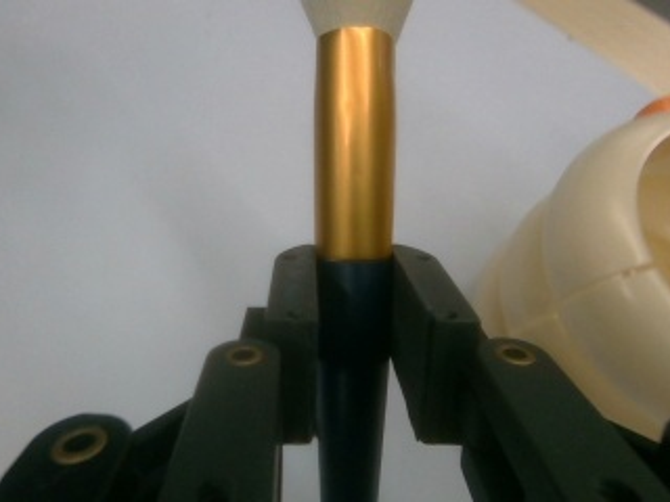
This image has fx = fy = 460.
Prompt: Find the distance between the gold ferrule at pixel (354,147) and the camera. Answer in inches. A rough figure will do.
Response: 3 inches.

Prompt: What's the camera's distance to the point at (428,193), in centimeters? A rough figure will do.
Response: 23 centimeters.

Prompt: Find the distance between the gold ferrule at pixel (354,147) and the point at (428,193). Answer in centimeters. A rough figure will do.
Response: 16 centimeters.

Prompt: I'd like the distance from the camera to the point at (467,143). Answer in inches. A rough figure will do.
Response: 10 inches.

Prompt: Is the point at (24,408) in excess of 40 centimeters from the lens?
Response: No.

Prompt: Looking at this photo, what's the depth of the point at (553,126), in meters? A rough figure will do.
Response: 0.26 meters.

